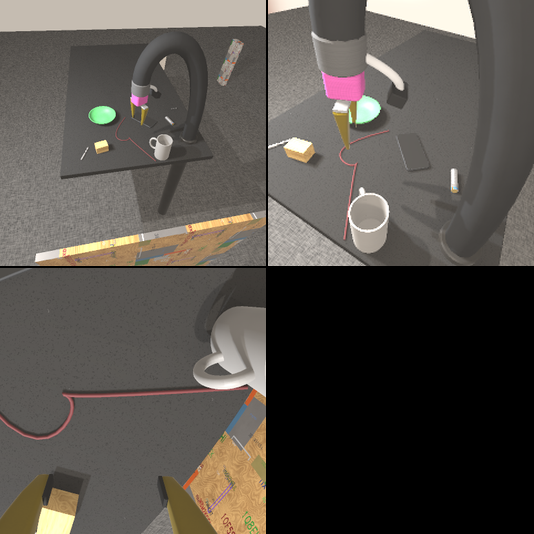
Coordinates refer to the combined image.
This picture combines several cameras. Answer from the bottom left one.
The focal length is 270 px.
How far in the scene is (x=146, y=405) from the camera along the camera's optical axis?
0.923ft

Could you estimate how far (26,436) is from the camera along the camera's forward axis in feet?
0.92

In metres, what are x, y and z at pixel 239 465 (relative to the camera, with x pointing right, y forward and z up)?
(0.308, 0.717, -0.183)

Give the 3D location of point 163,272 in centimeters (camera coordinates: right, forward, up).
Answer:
(3.1, 23.5, 12.2)

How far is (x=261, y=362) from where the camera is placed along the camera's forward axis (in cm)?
16.4

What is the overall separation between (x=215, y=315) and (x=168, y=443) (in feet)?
0.48

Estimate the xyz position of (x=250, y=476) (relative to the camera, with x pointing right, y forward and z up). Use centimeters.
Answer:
(31.7, 65.3, -19.9)

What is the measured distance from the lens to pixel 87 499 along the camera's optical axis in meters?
0.32

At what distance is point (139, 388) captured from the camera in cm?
27.4

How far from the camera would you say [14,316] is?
0.24 meters

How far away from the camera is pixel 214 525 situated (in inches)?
26.63

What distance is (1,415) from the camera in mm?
272

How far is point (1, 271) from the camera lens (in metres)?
0.21
